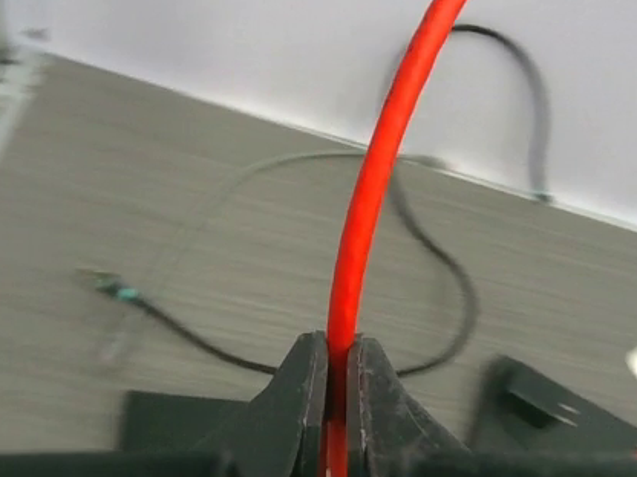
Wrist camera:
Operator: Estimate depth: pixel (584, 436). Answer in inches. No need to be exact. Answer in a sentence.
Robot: The distance from the camera to pixel (584, 436) is 22 inches.
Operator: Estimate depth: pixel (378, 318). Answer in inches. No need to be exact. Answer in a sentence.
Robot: The distance from the camera to pixel (378, 318) is 23 inches.
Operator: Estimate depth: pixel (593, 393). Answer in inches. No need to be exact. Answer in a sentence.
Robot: The distance from the camera to pixel (593, 393) is 24 inches.
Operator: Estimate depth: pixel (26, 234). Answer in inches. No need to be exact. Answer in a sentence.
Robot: The distance from the camera to pixel (26, 234) is 21 inches.
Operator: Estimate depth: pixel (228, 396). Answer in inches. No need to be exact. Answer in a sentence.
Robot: The distance from the camera to pixel (228, 396) is 20 inches.
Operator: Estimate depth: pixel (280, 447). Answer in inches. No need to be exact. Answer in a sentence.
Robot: The distance from the camera to pixel (280, 447) is 3 inches.
